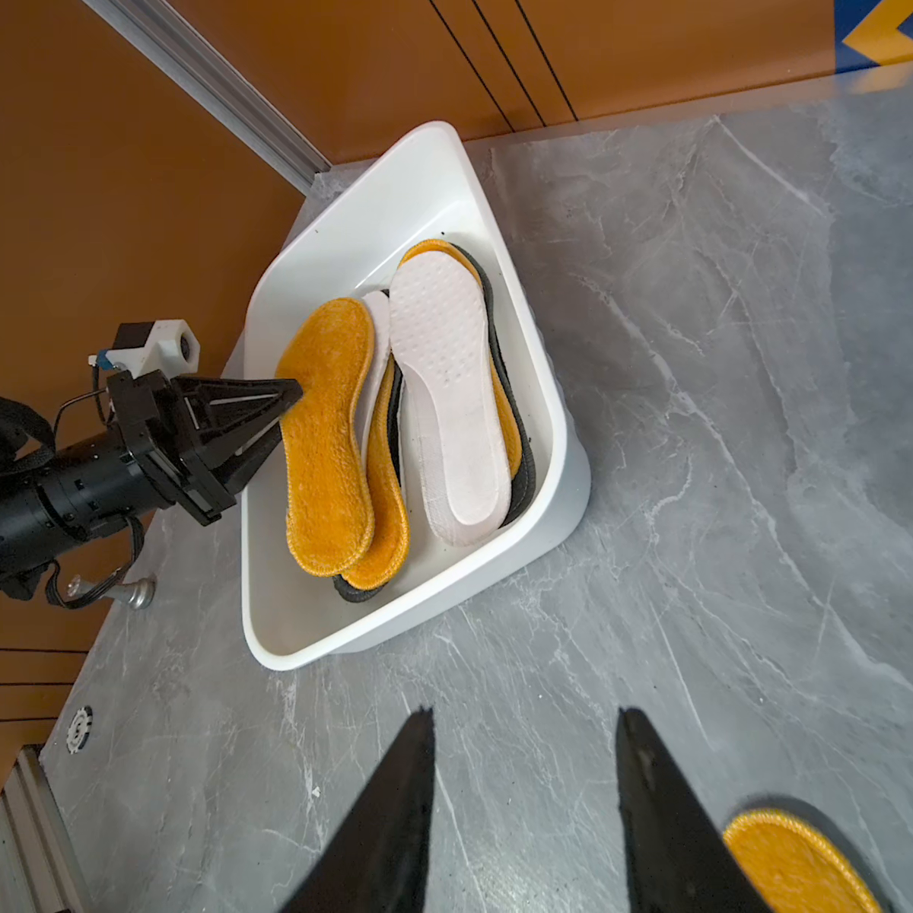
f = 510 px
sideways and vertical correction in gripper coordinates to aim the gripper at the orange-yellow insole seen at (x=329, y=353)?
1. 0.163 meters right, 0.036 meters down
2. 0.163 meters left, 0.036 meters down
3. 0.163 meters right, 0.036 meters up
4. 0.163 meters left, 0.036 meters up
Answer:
2
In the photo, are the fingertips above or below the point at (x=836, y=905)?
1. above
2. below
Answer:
1
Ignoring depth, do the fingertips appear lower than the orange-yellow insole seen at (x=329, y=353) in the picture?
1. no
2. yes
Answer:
2
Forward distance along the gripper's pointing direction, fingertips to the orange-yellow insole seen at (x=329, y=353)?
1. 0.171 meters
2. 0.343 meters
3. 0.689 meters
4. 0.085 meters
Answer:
2
